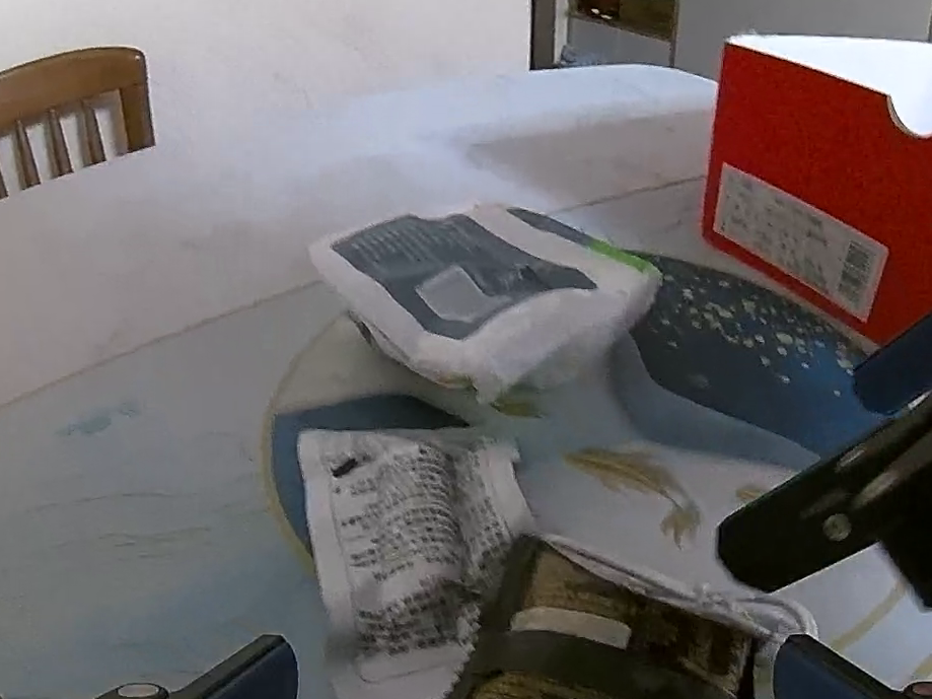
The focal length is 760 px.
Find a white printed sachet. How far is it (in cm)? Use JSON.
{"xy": [407, 555], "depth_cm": 19.3}
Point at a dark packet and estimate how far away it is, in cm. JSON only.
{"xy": [610, 679], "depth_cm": 15.1}
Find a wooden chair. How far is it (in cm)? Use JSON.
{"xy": [6, 135], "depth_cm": 80.5}
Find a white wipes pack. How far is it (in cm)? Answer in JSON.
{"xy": [479, 297], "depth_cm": 24.8}
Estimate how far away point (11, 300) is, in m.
0.32
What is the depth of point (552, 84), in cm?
60.1
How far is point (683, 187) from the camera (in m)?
0.43
